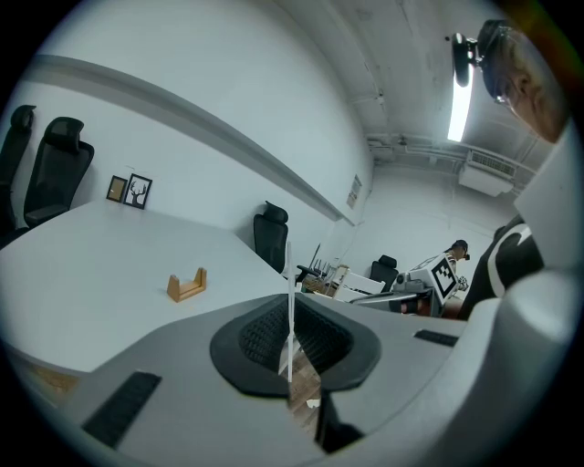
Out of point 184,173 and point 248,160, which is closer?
point 184,173

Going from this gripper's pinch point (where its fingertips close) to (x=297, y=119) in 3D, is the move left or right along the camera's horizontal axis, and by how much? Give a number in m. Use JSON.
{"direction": "right", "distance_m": 0.056}

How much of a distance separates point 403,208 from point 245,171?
2.712m

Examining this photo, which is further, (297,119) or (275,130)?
(297,119)

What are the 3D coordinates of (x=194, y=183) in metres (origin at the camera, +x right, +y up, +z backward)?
(-0.671, 0.329, -0.821)

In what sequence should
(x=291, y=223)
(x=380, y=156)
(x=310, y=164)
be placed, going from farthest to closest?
(x=380, y=156) → (x=291, y=223) → (x=310, y=164)

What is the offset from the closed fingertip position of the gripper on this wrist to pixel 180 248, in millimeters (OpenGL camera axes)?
(-460, -20, -363)

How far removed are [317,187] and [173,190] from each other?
4.325 feet

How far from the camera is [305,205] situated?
1.650m

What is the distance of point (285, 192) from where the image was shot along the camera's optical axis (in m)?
1.384

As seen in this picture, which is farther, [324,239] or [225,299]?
[324,239]

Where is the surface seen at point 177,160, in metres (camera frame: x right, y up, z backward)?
(-0.740, 0.463, -0.689)

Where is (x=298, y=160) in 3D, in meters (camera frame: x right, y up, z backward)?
(0.074, 0.648, -1.193)

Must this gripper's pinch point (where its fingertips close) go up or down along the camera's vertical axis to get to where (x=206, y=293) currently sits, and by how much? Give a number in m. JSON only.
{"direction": "down", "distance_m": 0.120}

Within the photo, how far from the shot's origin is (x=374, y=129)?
1.759 metres

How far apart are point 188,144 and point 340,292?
1.461 metres

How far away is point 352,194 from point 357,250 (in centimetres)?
109.5

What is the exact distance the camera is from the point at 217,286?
377 mm

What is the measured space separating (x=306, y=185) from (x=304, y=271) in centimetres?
90.4

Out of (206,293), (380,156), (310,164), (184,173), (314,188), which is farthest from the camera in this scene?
(380,156)

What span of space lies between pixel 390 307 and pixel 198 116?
1.245 m

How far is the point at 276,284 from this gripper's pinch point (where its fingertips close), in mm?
477

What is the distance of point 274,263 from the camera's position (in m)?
1.238

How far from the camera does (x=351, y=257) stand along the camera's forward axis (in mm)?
2566

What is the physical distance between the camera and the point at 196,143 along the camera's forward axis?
28.80 inches

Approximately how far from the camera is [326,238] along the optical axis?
223.2cm

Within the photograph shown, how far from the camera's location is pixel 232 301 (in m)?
0.345
